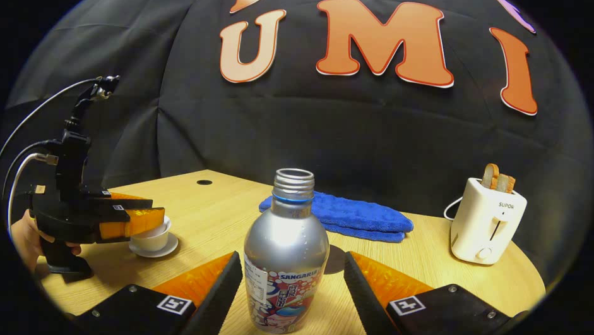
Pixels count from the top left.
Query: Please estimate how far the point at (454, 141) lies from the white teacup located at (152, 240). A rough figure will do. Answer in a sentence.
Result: It's about 26 inches.
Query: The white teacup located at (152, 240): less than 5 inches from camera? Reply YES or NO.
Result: NO
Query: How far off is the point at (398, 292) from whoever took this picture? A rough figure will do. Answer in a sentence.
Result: Its depth is about 3 inches.
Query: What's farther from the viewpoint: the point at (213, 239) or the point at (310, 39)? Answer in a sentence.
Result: The point at (310, 39) is further away.
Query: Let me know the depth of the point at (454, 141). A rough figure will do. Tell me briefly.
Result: Roughly 15 inches.
